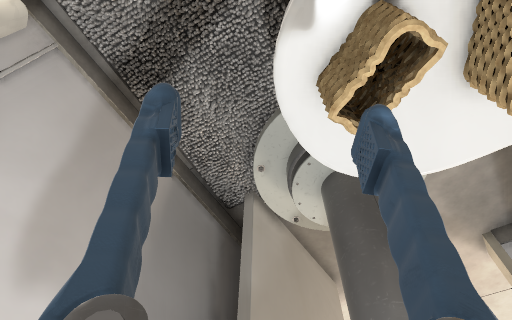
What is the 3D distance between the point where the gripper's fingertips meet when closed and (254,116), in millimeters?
800

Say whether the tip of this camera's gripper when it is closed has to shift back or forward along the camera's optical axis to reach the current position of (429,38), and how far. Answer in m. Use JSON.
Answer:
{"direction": "forward", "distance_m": 0.129}

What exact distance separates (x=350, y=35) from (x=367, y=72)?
0.09 meters

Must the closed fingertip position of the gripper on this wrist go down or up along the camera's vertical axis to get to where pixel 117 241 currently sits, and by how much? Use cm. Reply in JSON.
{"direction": "down", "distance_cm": 4.1}

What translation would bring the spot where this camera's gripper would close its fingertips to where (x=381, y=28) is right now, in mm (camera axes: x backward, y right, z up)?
(-146, 114, 107)

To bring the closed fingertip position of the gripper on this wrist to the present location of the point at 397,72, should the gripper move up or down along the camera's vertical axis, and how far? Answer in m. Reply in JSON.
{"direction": "up", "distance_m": 0.074}

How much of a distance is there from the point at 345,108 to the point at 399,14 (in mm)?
113

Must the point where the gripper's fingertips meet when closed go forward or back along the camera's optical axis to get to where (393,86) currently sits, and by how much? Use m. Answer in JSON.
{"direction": "forward", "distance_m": 0.171}

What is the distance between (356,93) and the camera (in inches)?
16.65

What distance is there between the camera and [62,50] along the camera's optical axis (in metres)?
0.81

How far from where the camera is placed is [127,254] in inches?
3.46

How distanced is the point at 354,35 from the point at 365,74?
0.276ft

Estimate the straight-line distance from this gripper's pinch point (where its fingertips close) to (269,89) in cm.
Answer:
76.6

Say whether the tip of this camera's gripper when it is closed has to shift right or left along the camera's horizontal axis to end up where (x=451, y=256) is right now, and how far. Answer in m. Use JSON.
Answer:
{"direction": "right", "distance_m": 0.049}

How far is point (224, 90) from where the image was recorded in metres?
0.92

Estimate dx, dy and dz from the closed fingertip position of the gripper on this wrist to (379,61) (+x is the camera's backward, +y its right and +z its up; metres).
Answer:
(-0.142, 0.110, 0.075)

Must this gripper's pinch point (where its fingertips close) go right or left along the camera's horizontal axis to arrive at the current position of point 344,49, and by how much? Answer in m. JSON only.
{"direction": "right", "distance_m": 0.095}

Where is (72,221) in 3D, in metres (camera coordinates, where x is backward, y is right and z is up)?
(-0.636, -0.349, -0.117)

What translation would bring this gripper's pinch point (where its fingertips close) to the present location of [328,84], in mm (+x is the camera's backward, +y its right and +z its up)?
(-206, 76, 67)

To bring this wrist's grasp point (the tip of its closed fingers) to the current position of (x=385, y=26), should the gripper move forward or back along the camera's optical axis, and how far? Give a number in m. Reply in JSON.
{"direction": "forward", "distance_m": 0.144}
